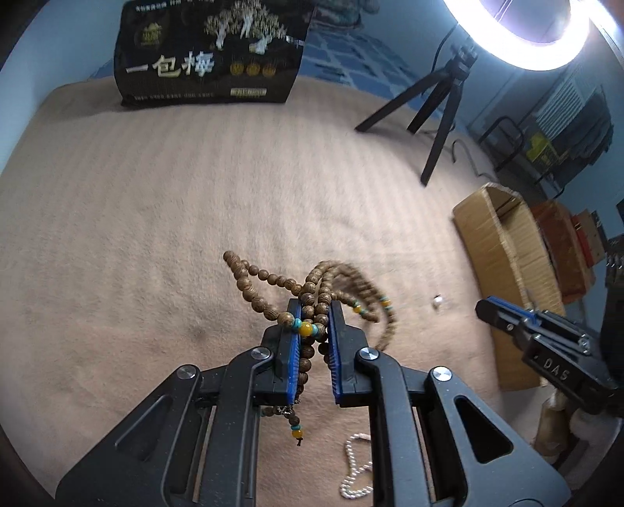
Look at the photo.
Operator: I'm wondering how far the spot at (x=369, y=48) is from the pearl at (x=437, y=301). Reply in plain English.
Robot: I'd say 999 mm.
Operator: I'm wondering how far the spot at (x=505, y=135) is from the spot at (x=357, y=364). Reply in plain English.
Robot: I'd say 2088 mm.
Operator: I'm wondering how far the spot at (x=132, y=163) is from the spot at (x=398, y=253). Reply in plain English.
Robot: I'd say 282 mm.
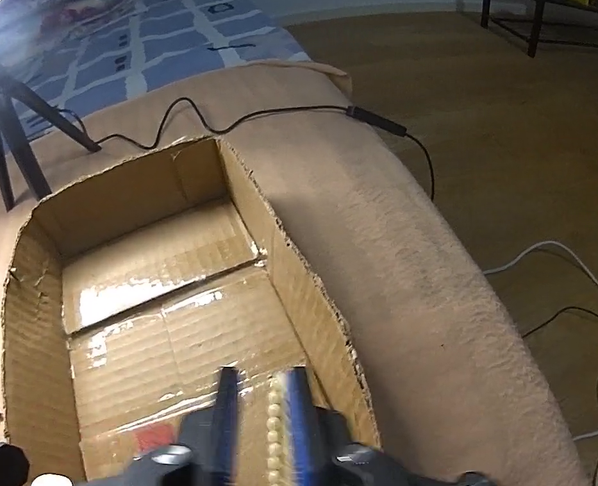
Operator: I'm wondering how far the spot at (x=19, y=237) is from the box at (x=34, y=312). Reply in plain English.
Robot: I'd say 58 mm.
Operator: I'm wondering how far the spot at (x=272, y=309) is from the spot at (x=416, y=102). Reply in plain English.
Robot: I'd say 960 mm.
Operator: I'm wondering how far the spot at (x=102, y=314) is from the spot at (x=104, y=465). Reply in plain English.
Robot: I'd say 109 mm.
